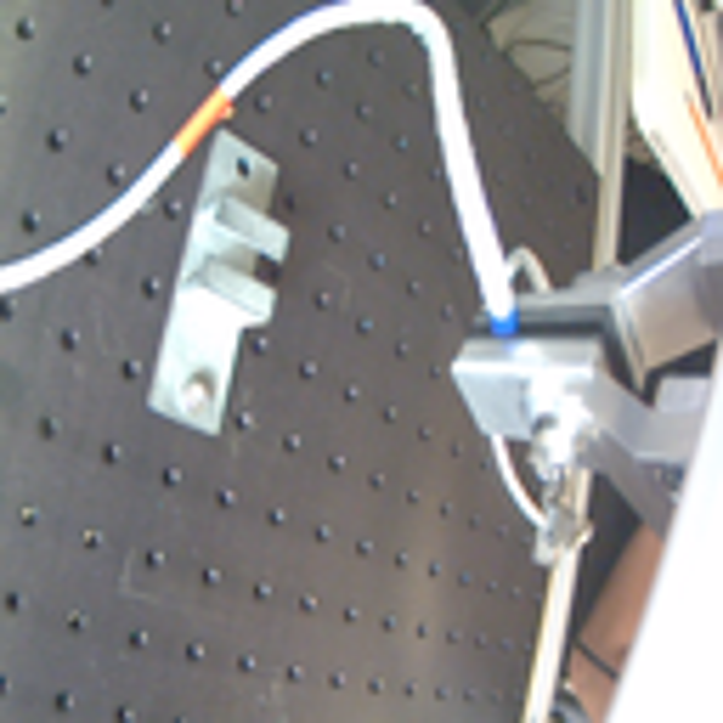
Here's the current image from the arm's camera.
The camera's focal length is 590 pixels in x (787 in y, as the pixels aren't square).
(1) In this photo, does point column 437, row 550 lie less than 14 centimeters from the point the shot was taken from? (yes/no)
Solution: No
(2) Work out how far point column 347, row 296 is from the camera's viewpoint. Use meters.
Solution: 0.272 meters
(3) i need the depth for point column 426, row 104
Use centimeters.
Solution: 30.5 centimeters
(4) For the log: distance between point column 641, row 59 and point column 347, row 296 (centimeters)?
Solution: 42.3 centimeters
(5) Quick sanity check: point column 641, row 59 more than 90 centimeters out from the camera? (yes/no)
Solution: No
